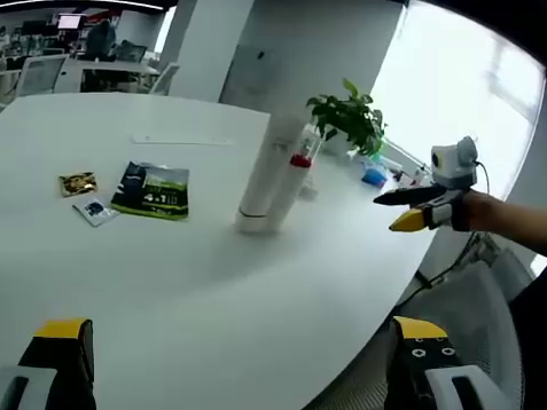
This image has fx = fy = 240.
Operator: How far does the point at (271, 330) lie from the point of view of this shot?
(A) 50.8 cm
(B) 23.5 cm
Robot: (B) 23.5 cm
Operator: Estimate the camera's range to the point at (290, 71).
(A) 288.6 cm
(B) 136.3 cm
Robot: (A) 288.6 cm
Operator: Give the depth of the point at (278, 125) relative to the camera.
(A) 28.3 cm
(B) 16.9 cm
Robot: (A) 28.3 cm
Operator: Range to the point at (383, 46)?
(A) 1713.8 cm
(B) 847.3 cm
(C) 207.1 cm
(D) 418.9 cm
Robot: (C) 207.1 cm
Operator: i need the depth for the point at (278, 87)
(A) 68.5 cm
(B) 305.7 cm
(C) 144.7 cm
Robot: (B) 305.7 cm
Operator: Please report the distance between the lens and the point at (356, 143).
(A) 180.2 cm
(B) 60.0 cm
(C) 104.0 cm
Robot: (C) 104.0 cm
